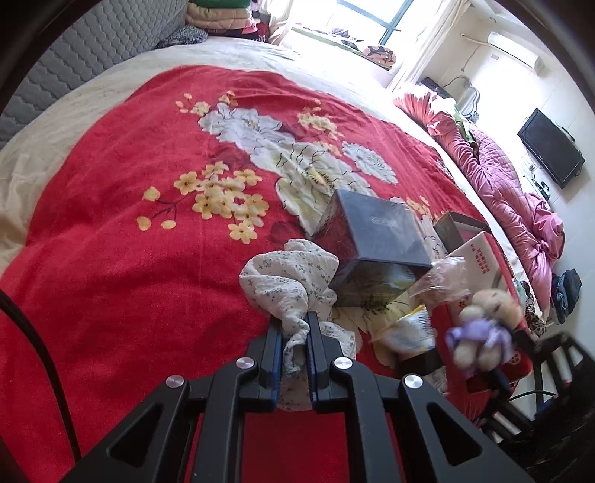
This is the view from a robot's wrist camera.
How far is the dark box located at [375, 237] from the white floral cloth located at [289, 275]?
About 7.3 centimetres.

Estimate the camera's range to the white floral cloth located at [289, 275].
Close to 12.3 centimetres.

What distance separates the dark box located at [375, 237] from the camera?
The dark box located at [375, 237] sits about 15.6 centimetres away.

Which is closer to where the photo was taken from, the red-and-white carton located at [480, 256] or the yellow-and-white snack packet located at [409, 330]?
Going with the yellow-and-white snack packet.

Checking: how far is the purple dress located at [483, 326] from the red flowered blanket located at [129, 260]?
29.1 centimetres or so.

